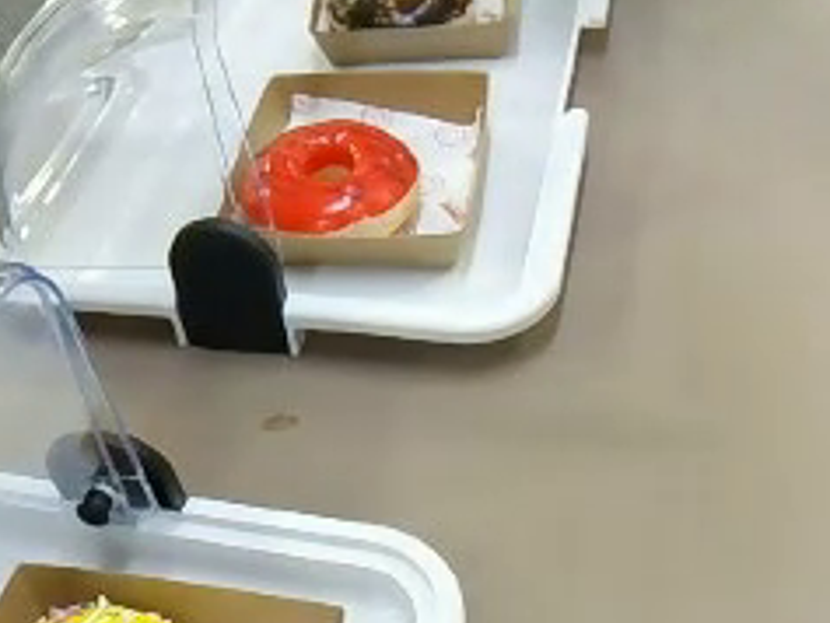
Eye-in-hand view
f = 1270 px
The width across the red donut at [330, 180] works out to nine centimetres.
